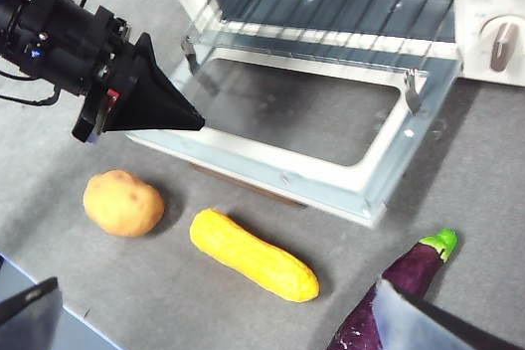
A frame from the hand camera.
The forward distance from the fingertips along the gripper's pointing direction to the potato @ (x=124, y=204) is 28.8 cm.
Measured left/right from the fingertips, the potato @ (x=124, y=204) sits 9.1 cm left.
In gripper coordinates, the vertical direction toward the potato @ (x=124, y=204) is down.
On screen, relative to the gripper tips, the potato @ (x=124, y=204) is higher.
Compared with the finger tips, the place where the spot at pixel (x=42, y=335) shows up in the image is lower.
